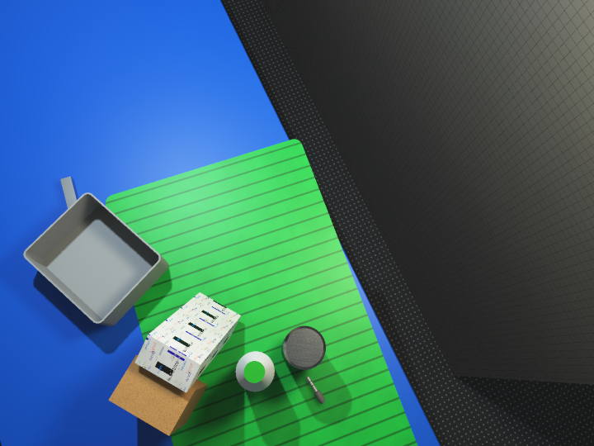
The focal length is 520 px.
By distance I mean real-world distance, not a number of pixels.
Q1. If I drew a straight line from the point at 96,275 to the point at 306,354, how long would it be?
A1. 40.7 centimetres

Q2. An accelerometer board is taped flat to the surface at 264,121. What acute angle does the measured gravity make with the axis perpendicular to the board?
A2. 0 degrees

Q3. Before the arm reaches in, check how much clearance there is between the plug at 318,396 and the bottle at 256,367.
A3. 5.7 centimetres

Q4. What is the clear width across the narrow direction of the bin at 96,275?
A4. 14.3 centimetres

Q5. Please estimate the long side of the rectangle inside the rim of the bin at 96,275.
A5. 17.3 centimetres

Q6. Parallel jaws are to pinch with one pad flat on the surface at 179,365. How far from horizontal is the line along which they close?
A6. 63 degrees

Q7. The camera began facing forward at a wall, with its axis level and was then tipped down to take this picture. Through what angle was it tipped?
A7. 75 degrees

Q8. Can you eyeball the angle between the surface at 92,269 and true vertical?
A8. 90 degrees

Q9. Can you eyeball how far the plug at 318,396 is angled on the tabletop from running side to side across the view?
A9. 57 degrees

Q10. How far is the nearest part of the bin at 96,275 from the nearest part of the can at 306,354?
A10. 24.4 centimetres

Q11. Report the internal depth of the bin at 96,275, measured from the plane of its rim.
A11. 7.0 centimetres

